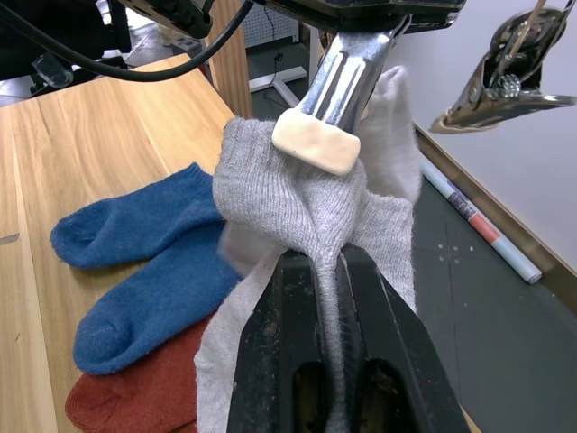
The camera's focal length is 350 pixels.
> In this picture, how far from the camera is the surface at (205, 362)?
5.1 inches
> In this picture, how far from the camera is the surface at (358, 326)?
2.6 inches
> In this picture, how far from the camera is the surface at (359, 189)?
4.0 inches
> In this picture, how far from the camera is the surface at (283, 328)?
2.5 inches
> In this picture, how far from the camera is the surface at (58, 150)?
15.3 inches
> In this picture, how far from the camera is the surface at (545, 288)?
40.3 inches
